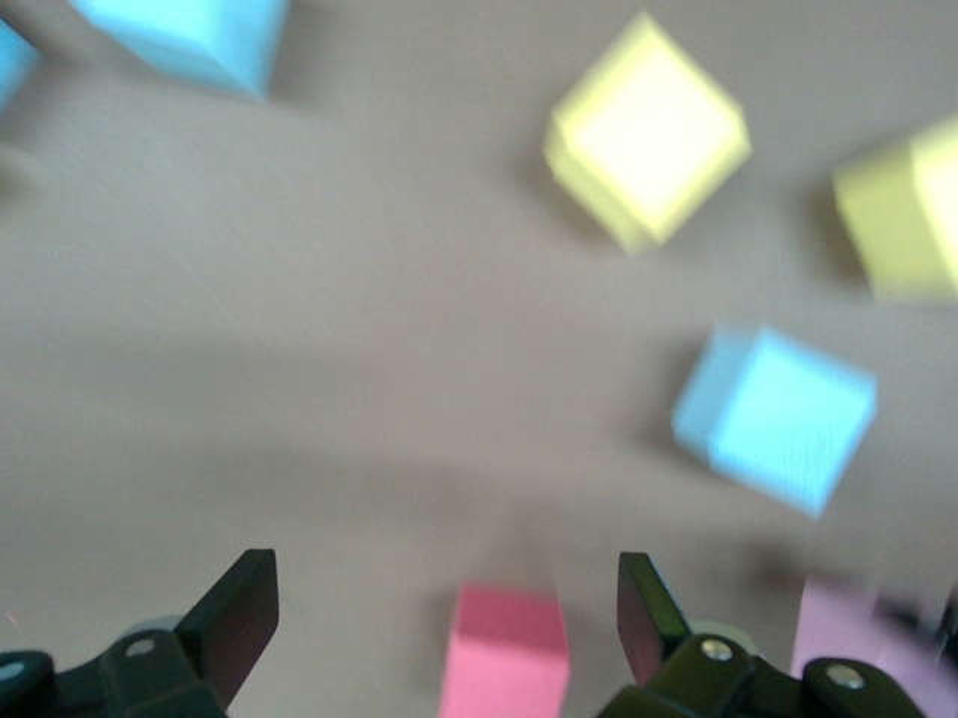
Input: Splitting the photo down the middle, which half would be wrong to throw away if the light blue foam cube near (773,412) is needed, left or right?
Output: right
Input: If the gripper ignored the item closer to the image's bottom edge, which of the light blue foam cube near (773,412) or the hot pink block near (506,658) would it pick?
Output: the light blue foam cube
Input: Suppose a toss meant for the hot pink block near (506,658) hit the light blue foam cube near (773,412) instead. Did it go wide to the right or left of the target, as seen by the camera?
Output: right
